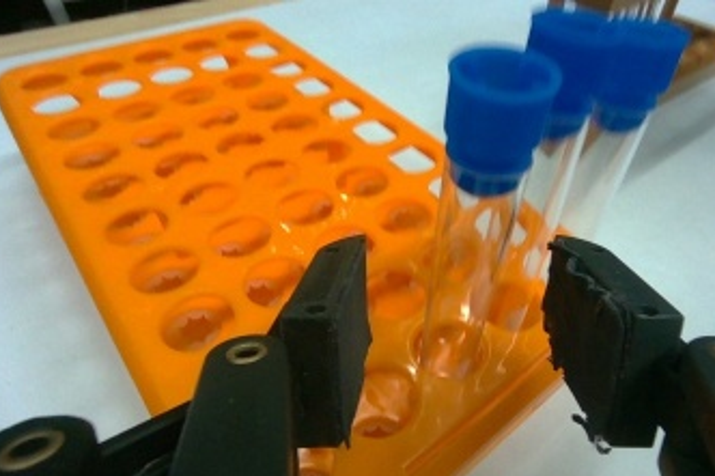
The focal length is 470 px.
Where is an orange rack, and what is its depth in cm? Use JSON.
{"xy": [216, 158], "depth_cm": 16.5}
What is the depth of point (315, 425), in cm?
7.6
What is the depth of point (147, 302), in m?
0.12
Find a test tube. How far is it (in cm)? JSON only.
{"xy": [505, 80], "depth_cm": 7.0}
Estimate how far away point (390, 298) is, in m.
0.13
